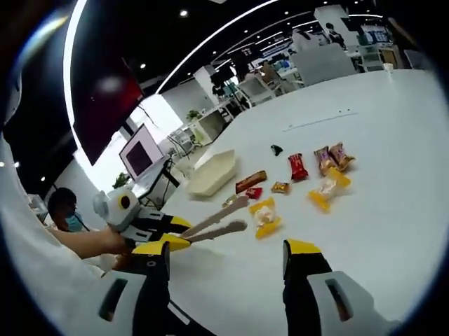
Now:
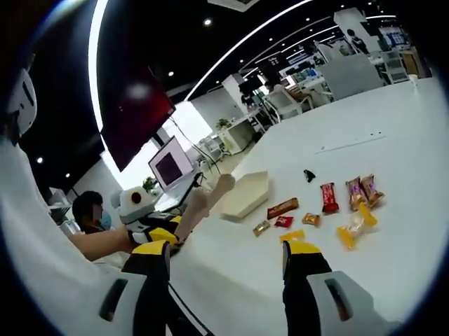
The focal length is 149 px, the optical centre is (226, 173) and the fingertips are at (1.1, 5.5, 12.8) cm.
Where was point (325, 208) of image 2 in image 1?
[294, 176]
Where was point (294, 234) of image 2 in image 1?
[264, 203]
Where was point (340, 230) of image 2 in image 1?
[312, 194]
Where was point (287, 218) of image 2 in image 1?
[256, 189]
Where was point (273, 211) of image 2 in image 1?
[241, 185]
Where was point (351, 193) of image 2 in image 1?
[320, 160]
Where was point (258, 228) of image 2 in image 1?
[227, 202]
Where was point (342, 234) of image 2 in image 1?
[314, 197]
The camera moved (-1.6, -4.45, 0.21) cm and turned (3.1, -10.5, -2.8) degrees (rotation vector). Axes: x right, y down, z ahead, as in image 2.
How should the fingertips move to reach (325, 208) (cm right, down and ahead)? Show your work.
Same point in image 1: (294, 176)
Lens distortion: too large to triangulate
Depth ≈ 25.0 cm
Right of the camera ≈ 20.2 cm
Down from the camera ≈ 7.4 cm
Offset = (right, down, depth) − fingertips = (20.2, 7.4, 25.0) − (1.1, 5.5, 12.8) = (19.1, 1.9, 12.2) cm
Between the fingers? no
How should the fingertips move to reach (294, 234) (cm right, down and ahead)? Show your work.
Same point in image 1: (264, 203)
Lens distortion: too large to triangulate
Depth ≈ 25.3 cm
Right of the camera ≈ 13.3 cm
Down from the camera ≈ 12.0 cm
Offset = (right, down, depth) − fingertips = (13.3, 12.0, 25.3) − (1.1, 5.5, 12.8) = (12.2, 6.5, 12.5) cm
Between the fingers? no
